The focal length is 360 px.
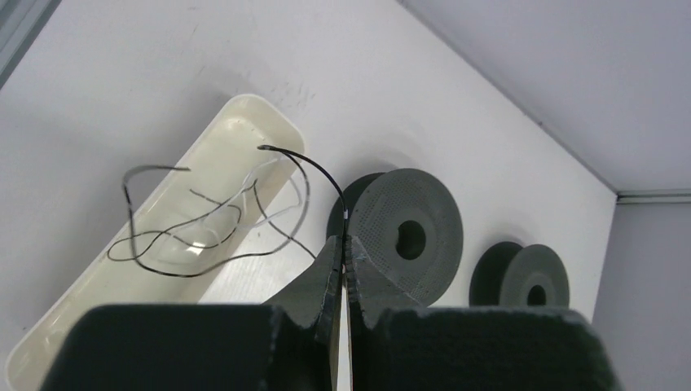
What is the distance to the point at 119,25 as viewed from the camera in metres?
0.396

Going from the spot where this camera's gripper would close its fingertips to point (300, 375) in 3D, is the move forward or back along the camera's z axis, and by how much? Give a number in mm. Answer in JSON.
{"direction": "back", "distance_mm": 104}

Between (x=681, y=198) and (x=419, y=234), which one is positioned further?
(x=681, y=198)

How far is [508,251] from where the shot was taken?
2.088ft

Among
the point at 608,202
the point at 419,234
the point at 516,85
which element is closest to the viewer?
the point at 419,234

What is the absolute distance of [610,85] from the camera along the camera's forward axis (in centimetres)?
60.0

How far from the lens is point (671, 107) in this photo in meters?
0.600

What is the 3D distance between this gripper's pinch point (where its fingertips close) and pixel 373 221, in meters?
0.314

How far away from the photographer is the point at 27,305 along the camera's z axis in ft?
1.149

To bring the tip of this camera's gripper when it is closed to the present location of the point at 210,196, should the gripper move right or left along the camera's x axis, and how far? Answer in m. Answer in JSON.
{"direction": "left", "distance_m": 0.165}

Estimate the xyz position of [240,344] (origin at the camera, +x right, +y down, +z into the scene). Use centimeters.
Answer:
(-0.9, 1.2, 3.0)

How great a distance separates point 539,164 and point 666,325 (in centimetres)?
43.5

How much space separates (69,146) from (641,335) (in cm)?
108.5

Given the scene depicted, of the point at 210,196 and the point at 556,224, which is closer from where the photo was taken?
the point at 210,196

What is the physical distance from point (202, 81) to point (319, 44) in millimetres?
179

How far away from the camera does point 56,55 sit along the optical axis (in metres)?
0.370

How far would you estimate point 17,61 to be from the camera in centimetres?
35.7

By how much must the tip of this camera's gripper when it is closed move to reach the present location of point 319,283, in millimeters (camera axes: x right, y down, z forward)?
(-5, 2, -58)

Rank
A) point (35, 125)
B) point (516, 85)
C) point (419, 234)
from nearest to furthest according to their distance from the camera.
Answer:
point (35, 125)
point (419, 234)
point (516, 85)

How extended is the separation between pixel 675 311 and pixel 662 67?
1.718 ft

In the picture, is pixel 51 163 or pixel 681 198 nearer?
pixel 51 163

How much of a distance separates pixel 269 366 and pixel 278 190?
415 mm

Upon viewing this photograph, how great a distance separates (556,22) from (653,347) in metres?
0.707

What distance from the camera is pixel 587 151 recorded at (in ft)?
2.571

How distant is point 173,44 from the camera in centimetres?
42.1

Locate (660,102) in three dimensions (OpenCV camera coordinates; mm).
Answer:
(549, -182, 598)

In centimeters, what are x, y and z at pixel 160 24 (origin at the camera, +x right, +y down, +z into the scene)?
(-22.2, -21.8, 41.5)
